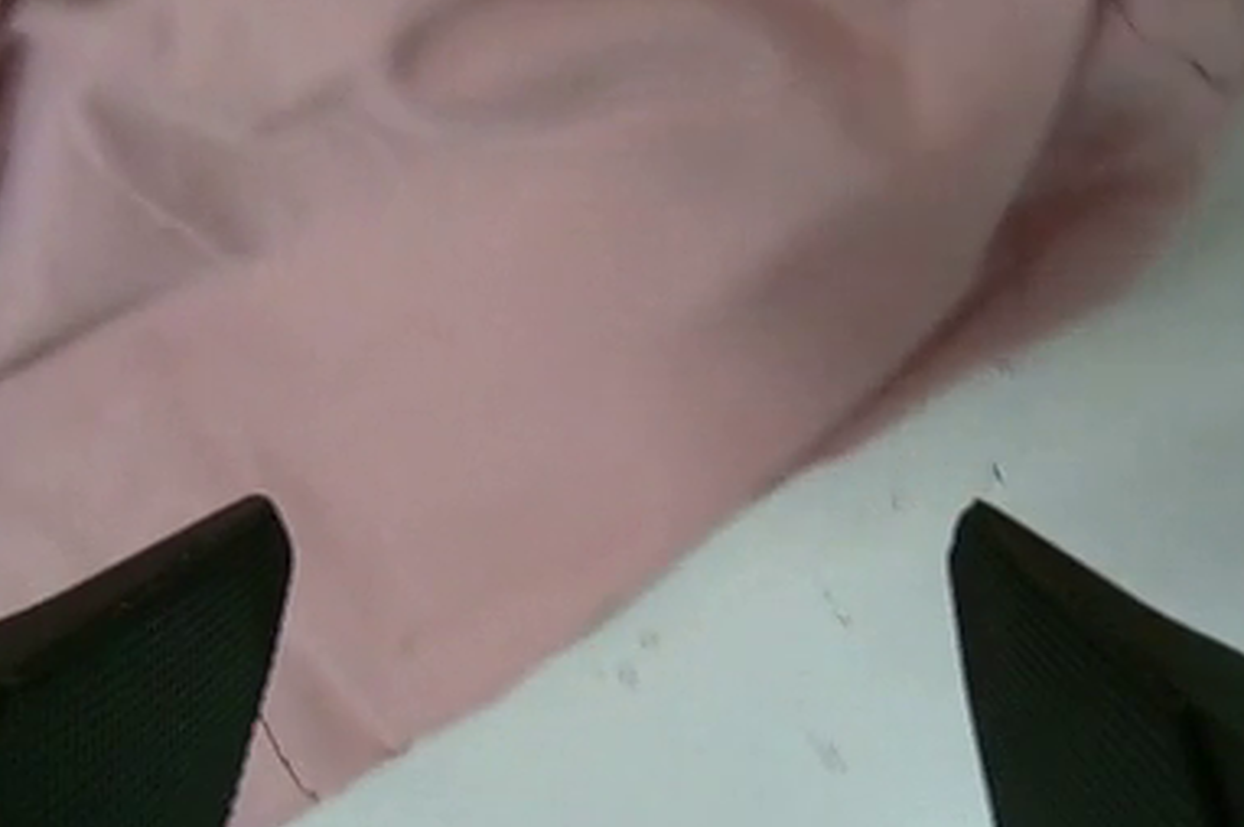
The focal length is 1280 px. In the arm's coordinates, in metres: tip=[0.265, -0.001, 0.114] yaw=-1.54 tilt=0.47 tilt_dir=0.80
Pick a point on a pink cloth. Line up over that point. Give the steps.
Pink cloth: pixel (607, 24)
Spot straight below the gripper: (768, 278)
Error right in the picture ≈ -0.025 m
Error up in the picture ≈ 0.039 m
Picture right, in the arm's axes = (cos(yaw), sin(yaw)) = (cos(-1.54), sin(-1.54)) = (0.031, -1.000)
Picture up, in the arm's axes = (-sin(yaw), cos(yaw)) = (1.000, 0.031)
Move = error right * picture right + error up * picture up = -0.025 * (0.031, -1.000) + 0.039 * (1.000, 0.031) = (0.038, 0.026) m
Goal = tip + move = (0.265, -0.001) + (0.038, 0.026) = (0.303, 0.025) m
Distance to move = sqrt(0.038^2 + 0.026^2) = 0.046 m
Lined up already (within 0.02 m)? 0.046 >= 0.02, so no
